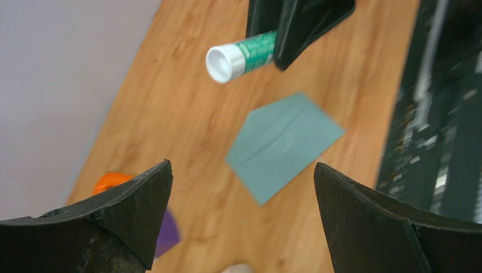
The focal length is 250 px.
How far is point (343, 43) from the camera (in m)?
0.534
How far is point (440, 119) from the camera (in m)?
0.431
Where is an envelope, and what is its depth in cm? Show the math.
Pixel: (288, 132)
Endpoints: (237, 175), (316, 106)
Apparent size = sqrt((316 - 237)^2 + (175 - 106)^2) = 105 px
True size ≈ 21.9 cm
Depth = focal length * true size / apparent size = 250 * 21.9 / 105 = 52.1 cm
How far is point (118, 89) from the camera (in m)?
0.723
